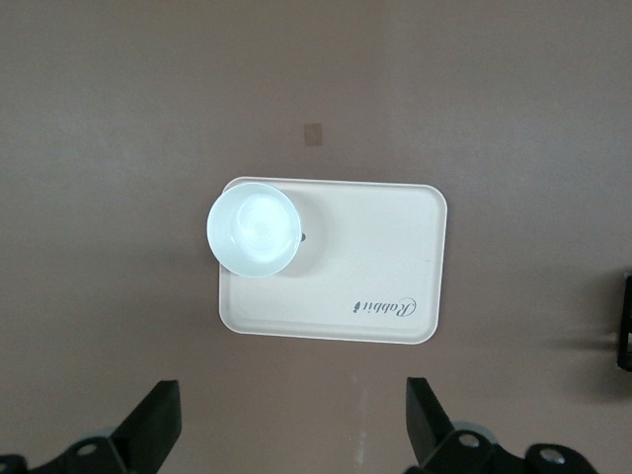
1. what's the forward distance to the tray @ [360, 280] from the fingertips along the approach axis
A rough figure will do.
14 in
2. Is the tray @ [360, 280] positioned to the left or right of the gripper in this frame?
right
